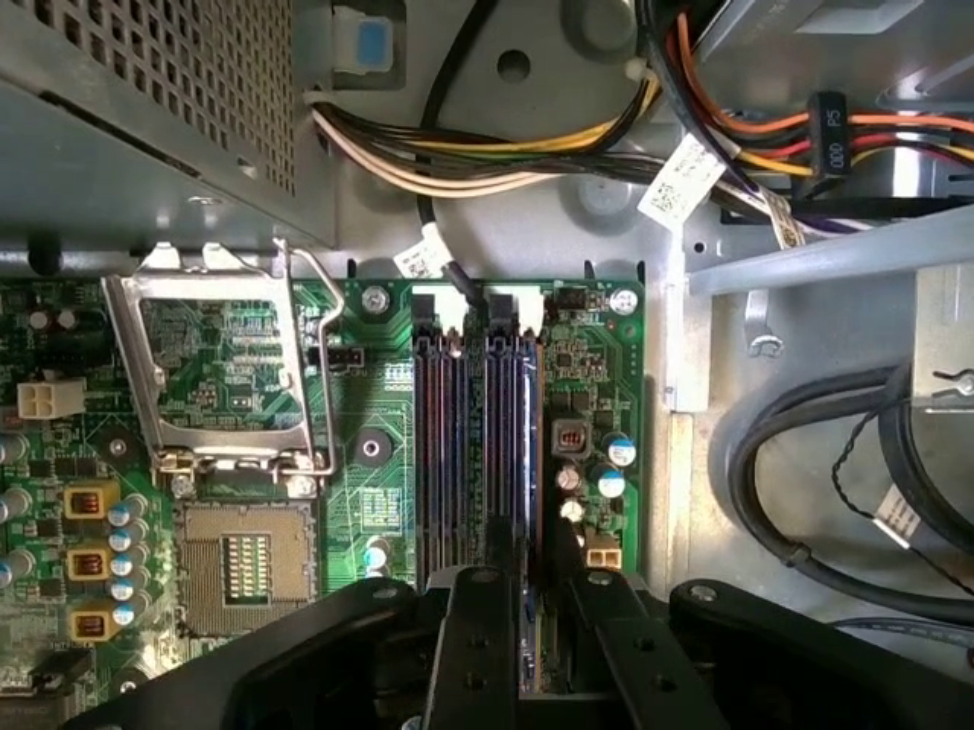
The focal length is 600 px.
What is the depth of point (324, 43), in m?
0.171
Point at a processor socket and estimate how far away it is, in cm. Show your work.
Location: (245, 564)
Opposite edges: (180, 569), (314, 569)
Span in the image = 314 - 180 = 134 px
Real span ≈ 4.0 cm
Depth = focal length * real span / span in the image = 600 * 4.0 / 134 = 17.9 cm
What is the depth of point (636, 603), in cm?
10.8
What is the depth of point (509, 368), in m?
0.160
